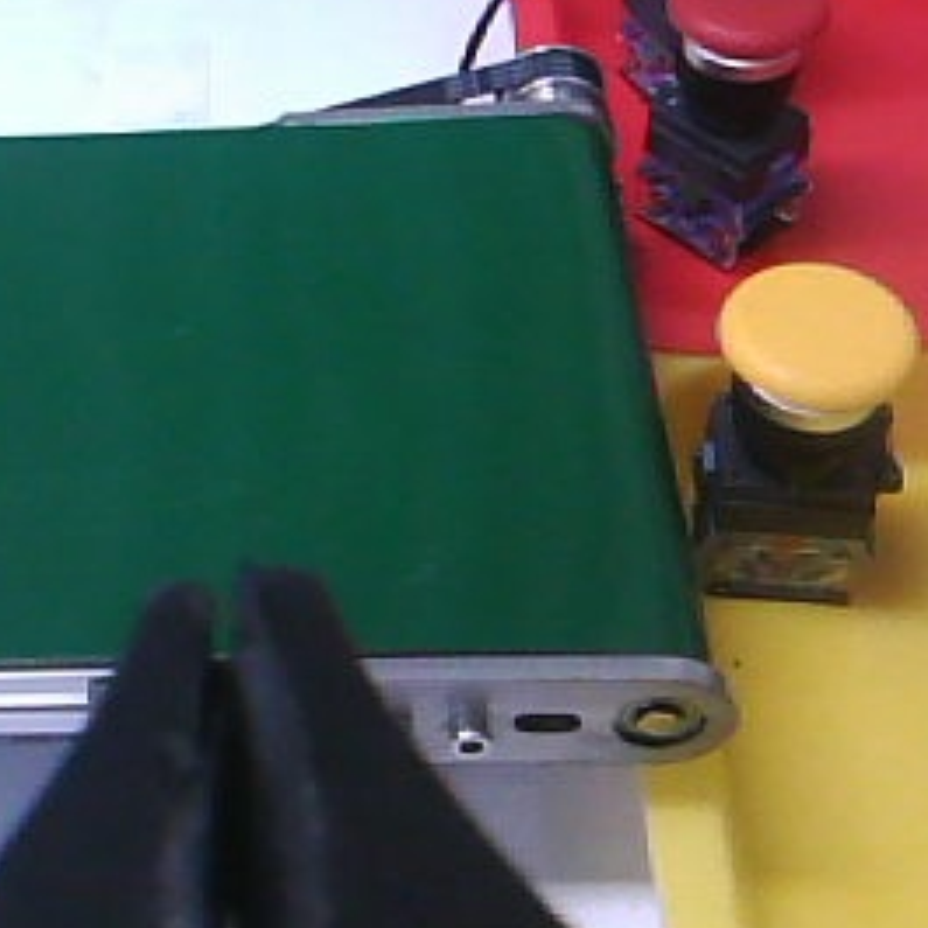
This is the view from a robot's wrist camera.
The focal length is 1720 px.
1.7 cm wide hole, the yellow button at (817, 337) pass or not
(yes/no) No.
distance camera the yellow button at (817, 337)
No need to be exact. Roughly 13 in.
